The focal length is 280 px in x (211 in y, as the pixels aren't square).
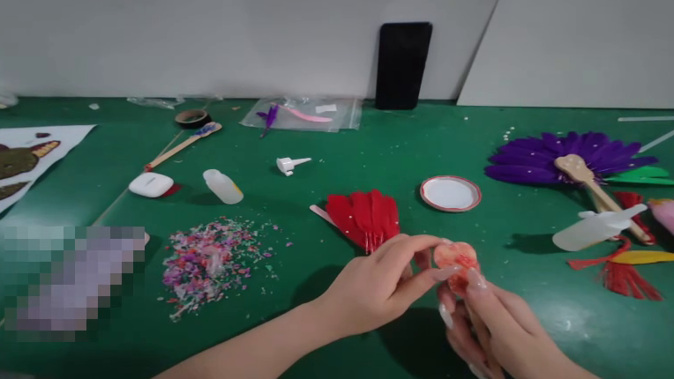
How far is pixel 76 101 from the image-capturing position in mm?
637

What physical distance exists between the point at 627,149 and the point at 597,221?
0.696 feet

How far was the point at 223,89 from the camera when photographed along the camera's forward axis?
57.4 centimetres

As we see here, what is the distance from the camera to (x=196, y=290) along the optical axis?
11.45 inches

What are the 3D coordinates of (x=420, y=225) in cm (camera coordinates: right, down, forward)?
(10.2, 6.0, 33.5)

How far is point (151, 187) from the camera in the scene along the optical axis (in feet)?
1.310

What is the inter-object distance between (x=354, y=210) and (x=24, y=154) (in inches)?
24.18

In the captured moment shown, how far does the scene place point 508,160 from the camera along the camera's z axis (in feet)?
1.305

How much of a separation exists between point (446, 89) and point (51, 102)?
0.849 meters

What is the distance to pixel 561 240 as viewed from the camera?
0.982 feet

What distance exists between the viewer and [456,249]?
0.202 metres

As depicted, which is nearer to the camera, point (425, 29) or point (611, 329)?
point (611, 329)

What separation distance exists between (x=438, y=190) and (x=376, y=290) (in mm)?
213

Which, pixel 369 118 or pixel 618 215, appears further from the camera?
pixel 369 118

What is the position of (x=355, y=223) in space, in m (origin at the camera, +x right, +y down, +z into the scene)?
(0.021, 0.053, 0.317)

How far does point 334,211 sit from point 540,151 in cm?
30.6

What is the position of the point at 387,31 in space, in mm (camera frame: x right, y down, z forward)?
(74, -307, 430)

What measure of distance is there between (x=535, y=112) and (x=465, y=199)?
0.996 ft

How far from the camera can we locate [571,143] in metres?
0.385

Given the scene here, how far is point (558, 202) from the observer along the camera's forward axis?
353 mm

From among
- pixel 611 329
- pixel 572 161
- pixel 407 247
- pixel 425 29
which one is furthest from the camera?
pixel 425 29

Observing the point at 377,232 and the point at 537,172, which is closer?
the point at 377,232

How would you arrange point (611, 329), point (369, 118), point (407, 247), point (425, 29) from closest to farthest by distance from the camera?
point (407, 247) < point (611, 329) < point (425, 29) < point (369, 118)
